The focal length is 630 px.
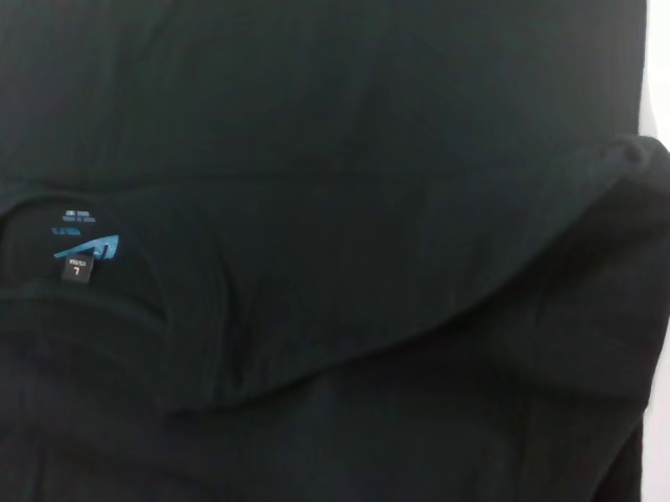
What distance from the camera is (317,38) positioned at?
31.9 centimetres

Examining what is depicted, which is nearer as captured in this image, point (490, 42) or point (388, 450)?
point (388, 450)

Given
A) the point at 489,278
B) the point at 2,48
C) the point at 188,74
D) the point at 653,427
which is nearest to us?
the point at 653,427

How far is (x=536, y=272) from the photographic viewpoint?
224 millimetres

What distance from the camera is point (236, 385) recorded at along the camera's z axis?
0.832 feet

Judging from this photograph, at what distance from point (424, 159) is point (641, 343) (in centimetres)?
10.9

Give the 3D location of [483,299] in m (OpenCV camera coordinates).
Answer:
(0.051, 0.017, 0.227)

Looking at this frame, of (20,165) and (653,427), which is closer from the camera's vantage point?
(653,427)

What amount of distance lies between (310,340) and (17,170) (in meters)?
0.23

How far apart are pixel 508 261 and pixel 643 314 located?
1.82 inches

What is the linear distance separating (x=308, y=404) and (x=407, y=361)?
0.134 ft

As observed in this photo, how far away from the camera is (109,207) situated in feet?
1.07

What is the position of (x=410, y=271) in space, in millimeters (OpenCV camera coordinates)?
(27, 7, 244)

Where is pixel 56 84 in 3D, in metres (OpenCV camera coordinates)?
(-0.174, -0.103, 0.391)

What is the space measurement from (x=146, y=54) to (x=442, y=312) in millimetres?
243

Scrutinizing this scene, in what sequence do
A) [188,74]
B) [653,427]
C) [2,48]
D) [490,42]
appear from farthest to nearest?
[2,48] > [188,74] > [490,42] > [653,427]

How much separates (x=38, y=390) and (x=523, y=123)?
0.797ft

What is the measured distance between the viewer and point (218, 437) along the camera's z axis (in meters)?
0.25

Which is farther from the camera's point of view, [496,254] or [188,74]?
[188,74]

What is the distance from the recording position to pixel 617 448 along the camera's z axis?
0.638ft

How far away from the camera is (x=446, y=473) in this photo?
210 mm

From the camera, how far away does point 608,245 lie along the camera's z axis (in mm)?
219

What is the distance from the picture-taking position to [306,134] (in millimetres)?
295
